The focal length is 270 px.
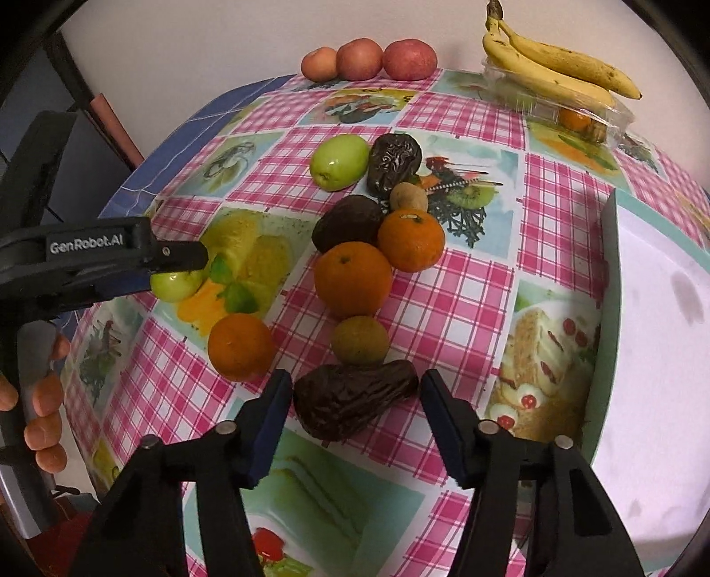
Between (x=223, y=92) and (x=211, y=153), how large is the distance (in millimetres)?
442

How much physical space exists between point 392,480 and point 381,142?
0.207 meters

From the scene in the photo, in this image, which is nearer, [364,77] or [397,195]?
[397,195]

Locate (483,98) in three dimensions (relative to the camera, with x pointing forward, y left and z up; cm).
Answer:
(23.2, -15.7, 25.1)

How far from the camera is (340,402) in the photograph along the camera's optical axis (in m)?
0.099

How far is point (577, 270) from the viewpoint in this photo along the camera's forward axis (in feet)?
0.415

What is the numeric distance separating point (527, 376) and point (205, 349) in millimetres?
189

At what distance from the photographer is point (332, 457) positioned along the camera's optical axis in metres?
0.116

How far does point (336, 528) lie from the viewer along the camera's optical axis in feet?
0.324

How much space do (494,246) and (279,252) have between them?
0.139m

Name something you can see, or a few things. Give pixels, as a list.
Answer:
- white tray (657, 311)

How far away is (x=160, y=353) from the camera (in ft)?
0.541

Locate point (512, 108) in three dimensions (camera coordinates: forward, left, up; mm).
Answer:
(206, -178, 219)

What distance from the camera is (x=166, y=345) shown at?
0.167 meters

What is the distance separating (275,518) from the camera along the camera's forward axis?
104 mm

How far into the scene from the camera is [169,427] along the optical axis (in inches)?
5.37

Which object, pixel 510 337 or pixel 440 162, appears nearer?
pixel 510 337
